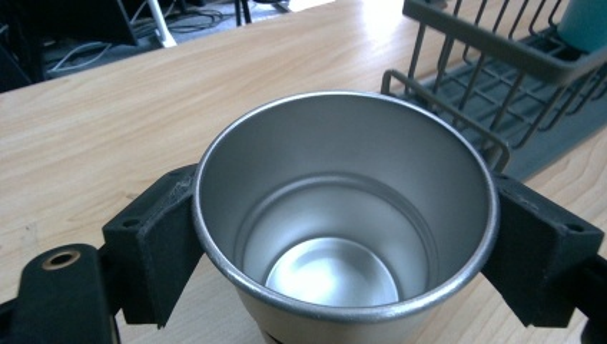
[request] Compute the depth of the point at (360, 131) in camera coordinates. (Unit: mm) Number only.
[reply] 114
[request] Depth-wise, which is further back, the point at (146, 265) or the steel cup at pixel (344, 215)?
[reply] steel cup at pixel (344, 215)
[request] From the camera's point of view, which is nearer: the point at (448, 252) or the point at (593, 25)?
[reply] point at (448, 252)
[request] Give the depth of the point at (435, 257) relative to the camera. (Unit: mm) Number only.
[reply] 100
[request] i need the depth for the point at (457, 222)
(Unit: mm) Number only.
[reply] 92
